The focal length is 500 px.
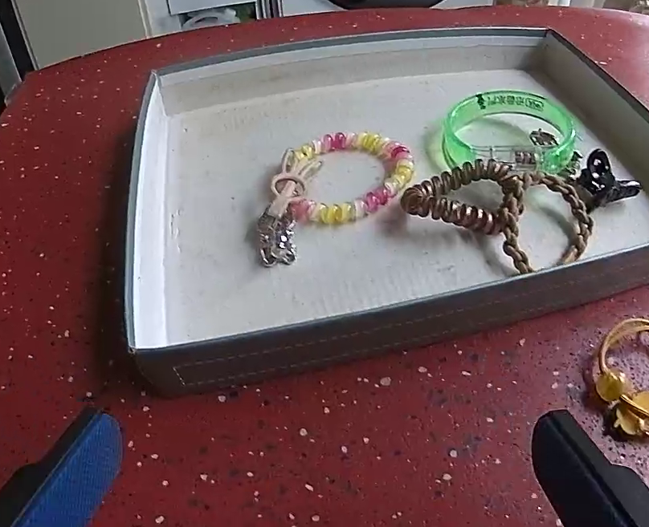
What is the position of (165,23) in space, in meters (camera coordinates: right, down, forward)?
(-0.396, -0.600, 1.090)

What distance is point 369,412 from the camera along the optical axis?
0.582ft

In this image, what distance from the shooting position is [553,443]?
0.09 m

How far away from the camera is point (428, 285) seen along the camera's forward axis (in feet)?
0.69

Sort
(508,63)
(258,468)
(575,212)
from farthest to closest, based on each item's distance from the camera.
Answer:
(508,63), (575,212), (258,468)

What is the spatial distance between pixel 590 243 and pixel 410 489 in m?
0.15

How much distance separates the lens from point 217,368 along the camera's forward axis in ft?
0.56

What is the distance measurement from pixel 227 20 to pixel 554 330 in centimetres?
122.5

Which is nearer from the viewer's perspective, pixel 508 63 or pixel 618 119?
pixel 618 119

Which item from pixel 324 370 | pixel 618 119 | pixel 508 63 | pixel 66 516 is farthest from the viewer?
pixel 508 63

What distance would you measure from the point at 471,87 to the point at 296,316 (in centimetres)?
21.6

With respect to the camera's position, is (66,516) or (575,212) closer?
(66,516)

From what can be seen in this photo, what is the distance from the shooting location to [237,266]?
0.22 m

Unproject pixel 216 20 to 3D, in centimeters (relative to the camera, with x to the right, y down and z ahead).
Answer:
(-28.1, -63.4, 116.0)

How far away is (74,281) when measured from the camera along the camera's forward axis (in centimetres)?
22.7

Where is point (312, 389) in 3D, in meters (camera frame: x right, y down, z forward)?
(-0.005, 0.048, 0.185)

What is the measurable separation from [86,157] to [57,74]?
0.17 metres

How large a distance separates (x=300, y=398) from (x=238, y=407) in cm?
2.4

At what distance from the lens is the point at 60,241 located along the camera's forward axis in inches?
9.69

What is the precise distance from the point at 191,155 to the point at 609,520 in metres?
0.27

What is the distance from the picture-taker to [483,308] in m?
0.18

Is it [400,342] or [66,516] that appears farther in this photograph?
[400,342]

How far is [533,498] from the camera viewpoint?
15.0 centimetres
